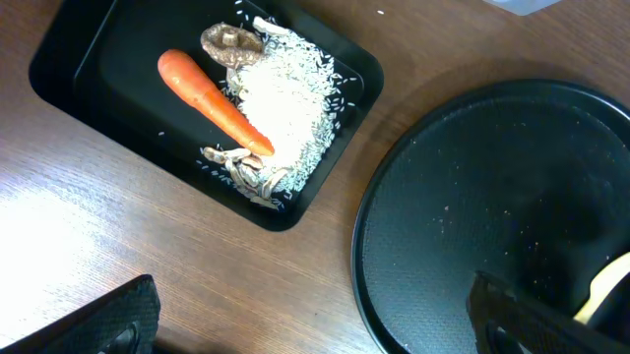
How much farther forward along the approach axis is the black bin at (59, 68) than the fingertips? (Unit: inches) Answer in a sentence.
The forward offset of the black bin at (59, 68) from the gripper's fingertips along the gripper's axis is 9.3in.
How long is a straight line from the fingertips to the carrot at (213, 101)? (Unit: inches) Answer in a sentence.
Measured from the fingertips, the carrot at (213, 101) is 9.7in away.
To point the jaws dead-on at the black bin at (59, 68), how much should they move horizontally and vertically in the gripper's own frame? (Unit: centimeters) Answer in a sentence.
In the end effector's frame, pointing the fingers straight at the black bin at (59, 68) calls for a shift of 23.7cm to the left and 3.5cm up.
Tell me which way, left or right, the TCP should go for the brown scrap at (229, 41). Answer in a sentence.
The brown scrap at (229, 41) is positioned to the gripper's left.
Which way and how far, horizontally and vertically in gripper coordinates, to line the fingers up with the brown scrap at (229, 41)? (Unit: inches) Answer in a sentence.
To center the brown scrap at (229, 41) on the tool axis, the gripper moves 3.1in to the left and 2.2in up.
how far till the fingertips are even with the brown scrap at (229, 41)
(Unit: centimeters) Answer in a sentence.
Depth-wise, along the approach, the brown scrap at (229, 41) lies in front of the fingers by 24.6cm.
